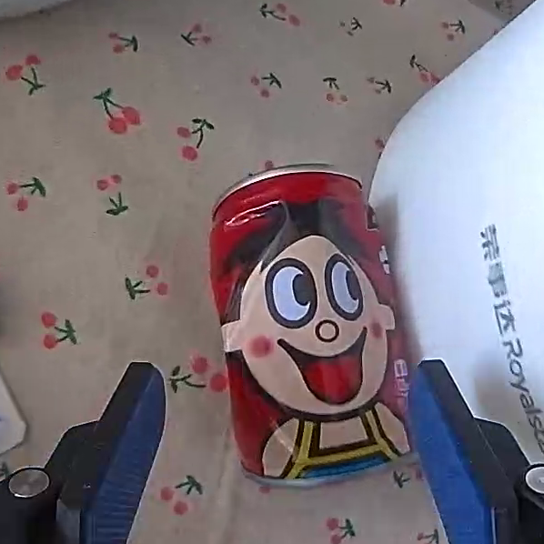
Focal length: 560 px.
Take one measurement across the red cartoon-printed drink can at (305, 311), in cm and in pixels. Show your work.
Physical size ≈ 8.3 cm
Opposite edges: (283, 168), (331, 479)
Size in the image = √((331 − 283)² + (479 − 168)²) = 315 px
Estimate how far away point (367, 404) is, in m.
0.14
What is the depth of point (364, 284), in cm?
14.2
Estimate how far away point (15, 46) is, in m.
0.17
